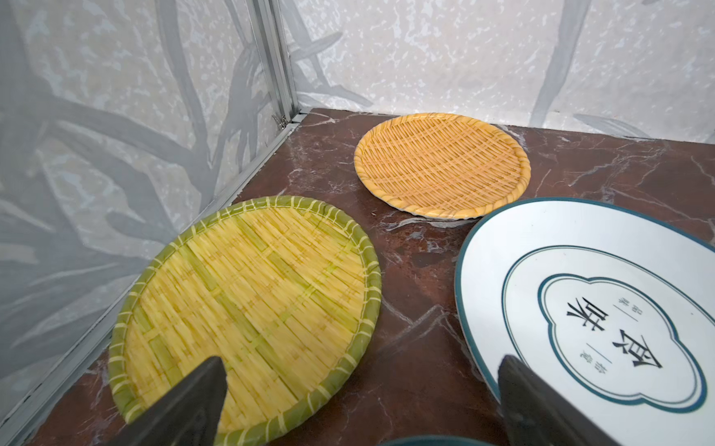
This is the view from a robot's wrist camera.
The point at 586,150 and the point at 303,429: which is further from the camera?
point at 586,150

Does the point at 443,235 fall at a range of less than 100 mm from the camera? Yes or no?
No.

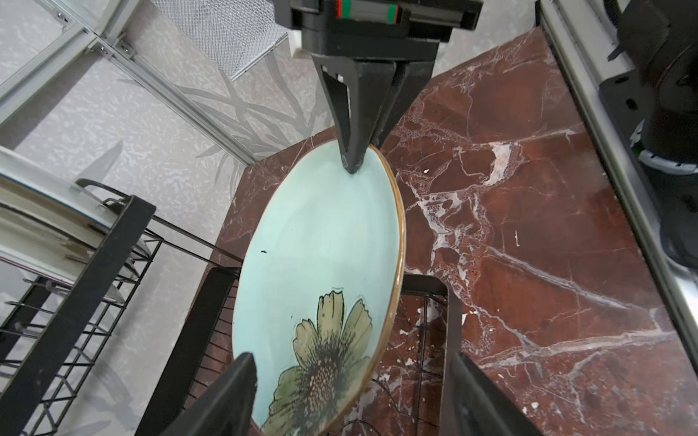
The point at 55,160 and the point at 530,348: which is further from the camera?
point at 55,160

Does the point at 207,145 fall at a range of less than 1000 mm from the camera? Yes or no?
Yes.

